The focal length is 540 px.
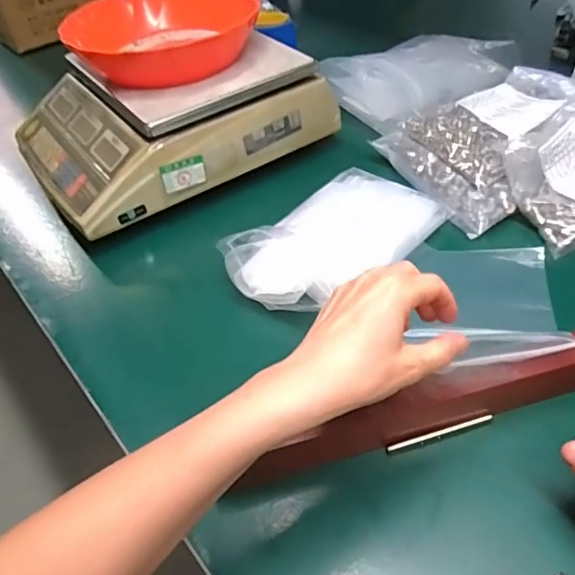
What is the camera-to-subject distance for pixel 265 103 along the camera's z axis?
594 millimetres

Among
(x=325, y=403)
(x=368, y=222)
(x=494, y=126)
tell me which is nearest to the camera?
(x=325, y=403)

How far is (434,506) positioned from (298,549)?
9.2 cm

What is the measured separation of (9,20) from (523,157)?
3.054ft

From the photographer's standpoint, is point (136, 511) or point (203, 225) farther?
point (203, 225)

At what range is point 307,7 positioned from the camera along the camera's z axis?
125.2 centimetres

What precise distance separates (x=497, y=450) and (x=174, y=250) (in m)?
0.39

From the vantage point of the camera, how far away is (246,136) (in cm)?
60.1

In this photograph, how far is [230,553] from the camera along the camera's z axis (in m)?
0.32

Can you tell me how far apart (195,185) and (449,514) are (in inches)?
16.22

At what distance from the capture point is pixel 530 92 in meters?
0.60

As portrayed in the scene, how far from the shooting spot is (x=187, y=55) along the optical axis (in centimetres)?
58.1

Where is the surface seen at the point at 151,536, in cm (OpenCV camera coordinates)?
(-6.3, 11.6, 25.2)

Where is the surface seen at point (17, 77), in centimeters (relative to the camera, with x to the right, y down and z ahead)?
(-51.7, -40.3, 110.4)

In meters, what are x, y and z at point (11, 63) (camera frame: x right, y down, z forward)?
(-0.528, -0.430, 1.103)

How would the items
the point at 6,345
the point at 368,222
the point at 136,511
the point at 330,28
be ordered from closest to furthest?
the point at 136,511, the point at 368,222, the point at 330,28, the point at 6,345

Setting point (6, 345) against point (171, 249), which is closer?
point (171, 249)

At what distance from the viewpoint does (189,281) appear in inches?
24.25

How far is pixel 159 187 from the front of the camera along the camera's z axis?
1.868ft

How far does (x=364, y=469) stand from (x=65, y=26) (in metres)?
0.55

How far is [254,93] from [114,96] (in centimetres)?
15.0

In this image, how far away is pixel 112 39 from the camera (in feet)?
2.13

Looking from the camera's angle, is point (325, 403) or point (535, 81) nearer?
point (325, 403)
